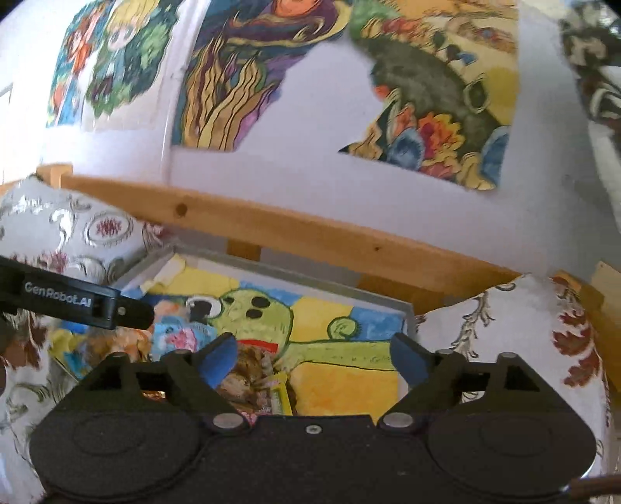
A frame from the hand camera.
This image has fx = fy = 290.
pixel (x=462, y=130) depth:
343 mm
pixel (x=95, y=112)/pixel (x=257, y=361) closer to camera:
pixel (x=257, y=361)
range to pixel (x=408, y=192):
392 mm
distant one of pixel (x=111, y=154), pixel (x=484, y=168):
pixel (x=111, y=154)
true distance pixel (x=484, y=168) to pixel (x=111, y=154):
681 mm
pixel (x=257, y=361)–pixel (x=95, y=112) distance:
635 mm
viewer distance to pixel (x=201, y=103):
397 mm
